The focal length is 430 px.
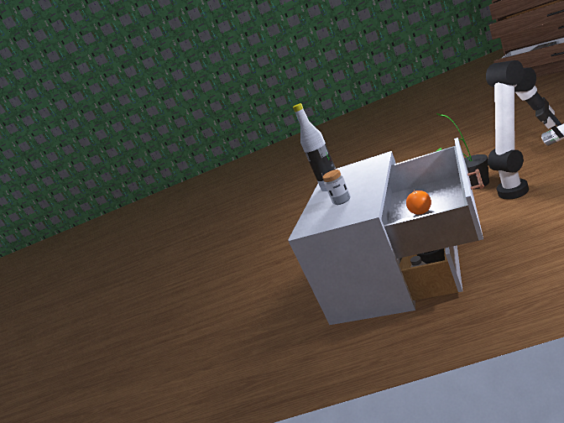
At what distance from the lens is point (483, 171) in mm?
1648

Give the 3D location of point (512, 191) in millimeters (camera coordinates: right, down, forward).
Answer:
(828, -71, 1490)

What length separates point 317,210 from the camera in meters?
1.342

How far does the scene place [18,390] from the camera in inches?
73.76

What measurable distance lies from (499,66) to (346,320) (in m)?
0.986

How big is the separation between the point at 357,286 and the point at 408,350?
8.99 inches

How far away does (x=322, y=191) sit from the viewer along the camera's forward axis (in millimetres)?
1475

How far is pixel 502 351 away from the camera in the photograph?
3.138 ft

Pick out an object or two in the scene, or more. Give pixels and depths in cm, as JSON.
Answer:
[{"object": "jar", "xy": [336, 187], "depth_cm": 127.5}, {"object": "bottle", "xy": [314, 147], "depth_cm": 140.2}]

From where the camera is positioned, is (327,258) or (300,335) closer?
(327,258)

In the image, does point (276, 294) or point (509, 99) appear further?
point (276, 294)

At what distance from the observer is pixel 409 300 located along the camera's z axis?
1202 millimetres

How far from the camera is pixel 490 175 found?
173.8 cm

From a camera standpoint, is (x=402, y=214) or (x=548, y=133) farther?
(x=548, y=133)

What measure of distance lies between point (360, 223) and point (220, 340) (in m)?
0.719

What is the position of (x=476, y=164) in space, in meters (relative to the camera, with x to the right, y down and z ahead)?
(0.765, -0.186, 1.641)

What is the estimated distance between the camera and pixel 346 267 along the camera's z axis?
3.976 ft

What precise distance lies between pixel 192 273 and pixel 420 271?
4.374ft
